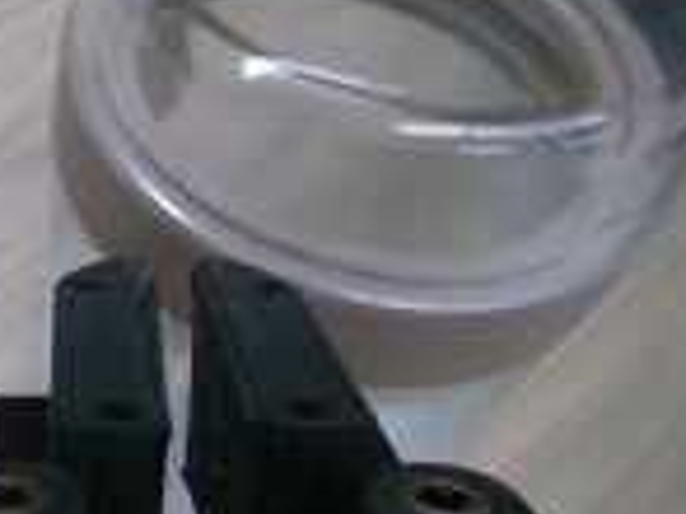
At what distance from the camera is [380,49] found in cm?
14.1

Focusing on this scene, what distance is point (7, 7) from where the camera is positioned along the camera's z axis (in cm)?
26.3

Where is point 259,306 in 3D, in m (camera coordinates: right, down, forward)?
(-0.008, 0.005, 0.100)

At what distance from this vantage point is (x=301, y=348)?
0.09 meters

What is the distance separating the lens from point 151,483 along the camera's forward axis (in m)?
0.08

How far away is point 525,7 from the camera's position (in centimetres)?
15.4

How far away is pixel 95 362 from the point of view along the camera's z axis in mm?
88

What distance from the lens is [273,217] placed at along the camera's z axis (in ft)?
0.39

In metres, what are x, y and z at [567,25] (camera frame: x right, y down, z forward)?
(0.029, -0.031, 0.153)

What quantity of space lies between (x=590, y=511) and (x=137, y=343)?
0.15 meters

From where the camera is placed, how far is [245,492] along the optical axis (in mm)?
82

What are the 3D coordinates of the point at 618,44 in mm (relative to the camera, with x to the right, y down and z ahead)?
(35, -28, 152)

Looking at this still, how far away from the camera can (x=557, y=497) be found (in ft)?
0.72
